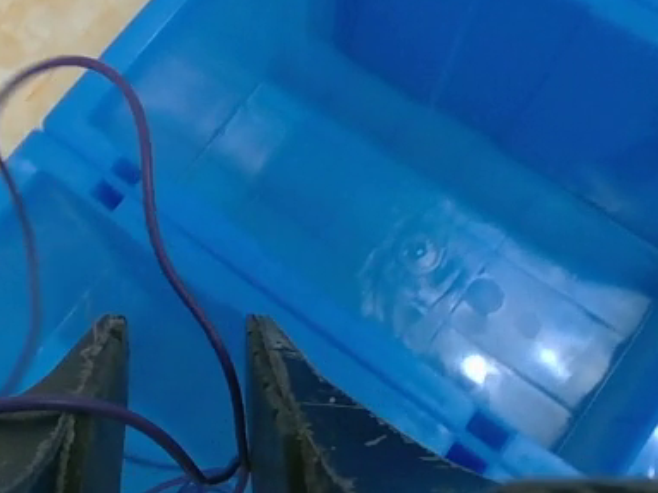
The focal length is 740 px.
Q1. How far back from the lens is pixel (627, 428)?
A1. Around 11.5 in.

Q2. Please tell me the depth of pixel (404, 112) as seen from the camera.
A2. Around 14.6 in.

Q3. Please report the distance between the lens and pixel (607, 399).
A3. Around 12.7 in.

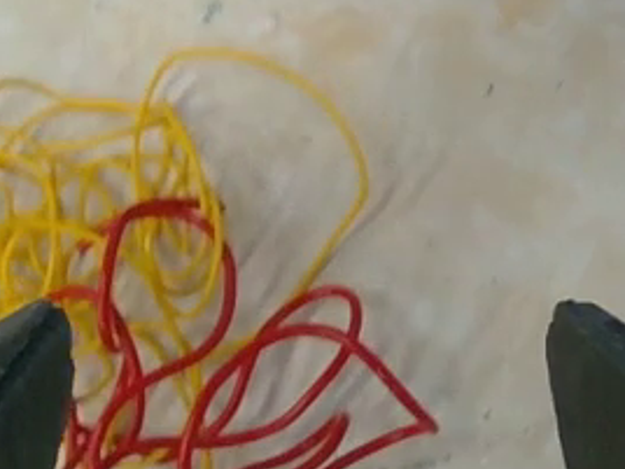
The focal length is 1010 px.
Q4. How far back from the lens is pixel (346, 414)?
A4. Around 9.5 in.

Q5. Please tell me the depth of pixel (621, 80) as seen from the camera.
A5. Around 9.4 in.

Q6. Please report the distance between the lens and pixel (257, 89).
A6. Around 10.6 in.

